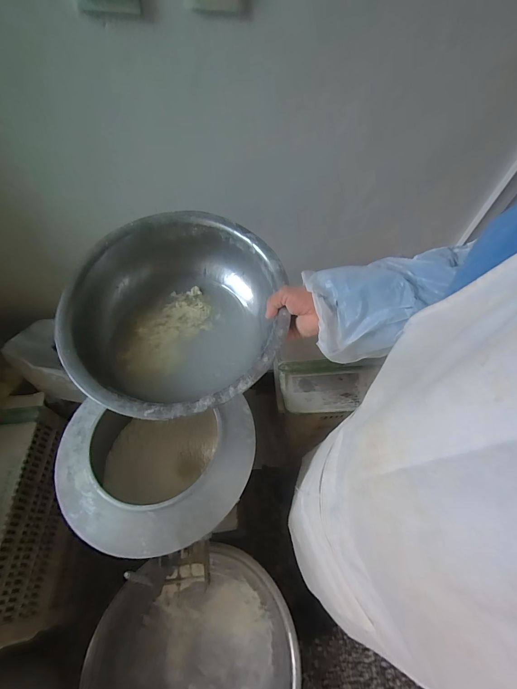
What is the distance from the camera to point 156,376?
1.582 feet

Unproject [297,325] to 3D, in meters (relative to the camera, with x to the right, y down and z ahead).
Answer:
(0.056, -0.028, 0.432)

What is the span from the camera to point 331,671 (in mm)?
906

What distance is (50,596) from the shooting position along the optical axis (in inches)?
30.57

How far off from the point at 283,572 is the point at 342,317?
3.399 ft

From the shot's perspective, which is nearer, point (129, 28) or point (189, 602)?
point (129, 28)

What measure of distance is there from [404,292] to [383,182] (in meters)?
0.47

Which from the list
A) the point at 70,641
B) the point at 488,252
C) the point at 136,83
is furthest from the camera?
the point at 70,641

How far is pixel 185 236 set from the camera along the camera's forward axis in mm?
518

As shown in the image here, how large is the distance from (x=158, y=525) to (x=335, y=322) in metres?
0.41

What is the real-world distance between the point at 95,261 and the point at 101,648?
3.566 feet

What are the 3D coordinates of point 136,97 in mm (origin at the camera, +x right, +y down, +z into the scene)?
(-210, -426, 517)

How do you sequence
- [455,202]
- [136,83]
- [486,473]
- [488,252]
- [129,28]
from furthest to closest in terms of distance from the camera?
[455,202] → [136,83] → [129,28] → [488,252] → [486,473]

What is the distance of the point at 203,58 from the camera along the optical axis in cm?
46.0

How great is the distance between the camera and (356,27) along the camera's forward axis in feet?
1.44

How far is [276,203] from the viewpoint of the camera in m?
0.71

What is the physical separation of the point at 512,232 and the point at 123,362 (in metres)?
0.49

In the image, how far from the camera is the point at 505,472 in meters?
0.13

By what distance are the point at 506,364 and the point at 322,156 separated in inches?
25.33

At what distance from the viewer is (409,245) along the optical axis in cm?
78.4

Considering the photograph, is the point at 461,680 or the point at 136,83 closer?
the point at 461,680

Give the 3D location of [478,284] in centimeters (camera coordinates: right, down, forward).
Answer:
(15.6, -4.3, 21.3)

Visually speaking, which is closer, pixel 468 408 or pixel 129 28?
pixel 468 408
